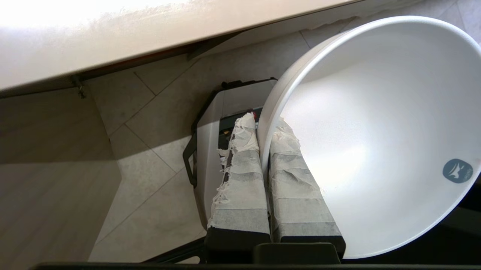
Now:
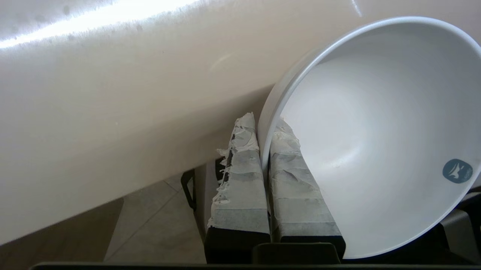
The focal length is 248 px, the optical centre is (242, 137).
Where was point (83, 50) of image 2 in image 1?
out of view
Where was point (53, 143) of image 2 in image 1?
out of view
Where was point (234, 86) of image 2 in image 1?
out of view
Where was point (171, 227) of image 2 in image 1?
[168, 210]
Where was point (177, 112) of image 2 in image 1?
out of view
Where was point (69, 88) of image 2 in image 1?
out of view
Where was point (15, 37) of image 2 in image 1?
out of view
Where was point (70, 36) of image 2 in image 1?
out of view
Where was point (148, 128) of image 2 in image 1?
out of view
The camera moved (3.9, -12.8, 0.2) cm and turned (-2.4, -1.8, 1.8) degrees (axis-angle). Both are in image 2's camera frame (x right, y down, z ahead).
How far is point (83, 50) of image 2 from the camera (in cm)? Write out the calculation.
In image 1: out of view, so can't triangulate
Estimated depth ≈ 16.3 cm
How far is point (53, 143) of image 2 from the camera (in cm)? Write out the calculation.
In image 1: out of view, so can't triangulate
Estimated depth ≈ 17.2 cm
